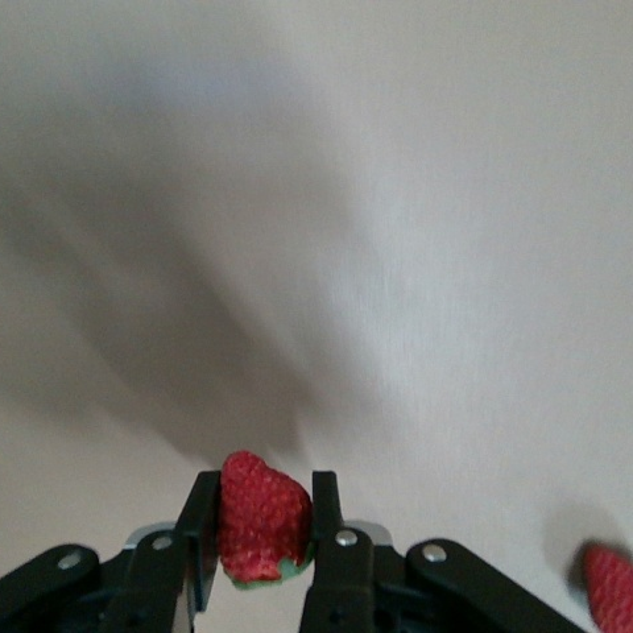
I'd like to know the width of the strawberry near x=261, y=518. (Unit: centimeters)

2.5

